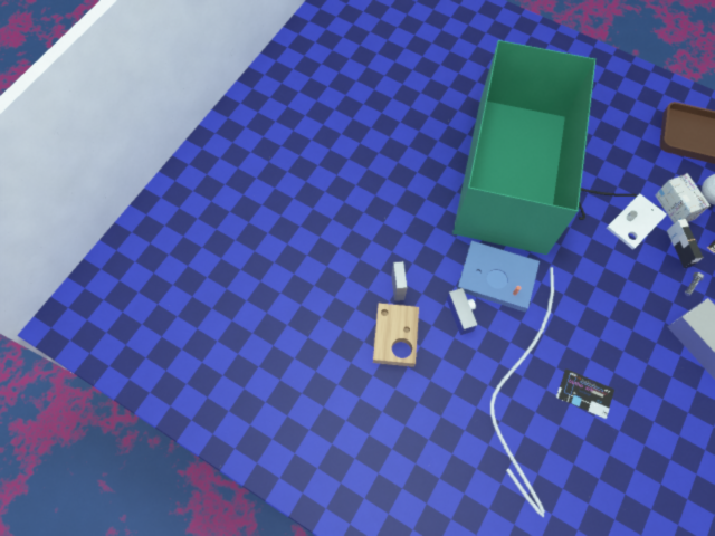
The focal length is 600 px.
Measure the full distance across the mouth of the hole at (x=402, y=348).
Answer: About 1.4 inches
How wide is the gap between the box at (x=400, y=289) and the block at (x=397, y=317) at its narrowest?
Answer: About 0.6 inches
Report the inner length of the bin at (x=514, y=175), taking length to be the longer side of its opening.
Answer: About 12.5 inches
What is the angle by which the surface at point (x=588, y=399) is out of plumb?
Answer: About 90°
